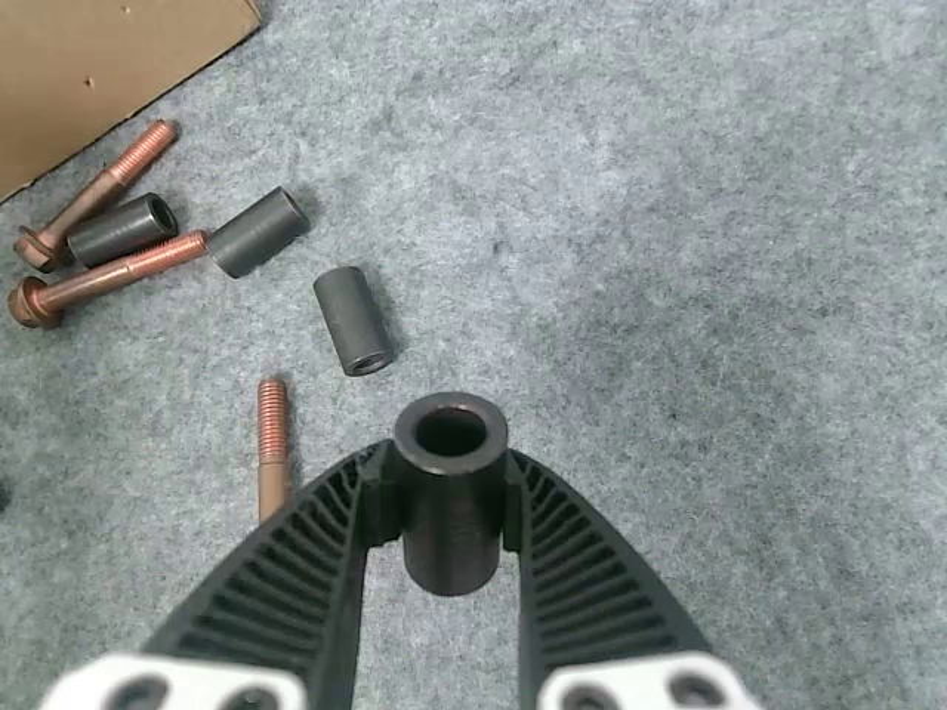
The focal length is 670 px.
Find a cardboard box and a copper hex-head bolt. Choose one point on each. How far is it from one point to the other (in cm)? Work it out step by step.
Cardboard box: pixel (83, 62), depth ≈ 24.3 cm
Copper hex-head bolt: pixel (40, 247), depth ≈ 25.1 cm
Gap across the image ≈ 6.9 cm
Depth gap = 25.1 - 24.3 = 0.8 cm
Straight-line distance = √(gap across the image² + depth gap²) = √(6.9² + 0.8²) = 6.9 cm
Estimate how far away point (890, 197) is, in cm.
21.7
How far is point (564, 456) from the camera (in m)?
0.21
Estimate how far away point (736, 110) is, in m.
0.23
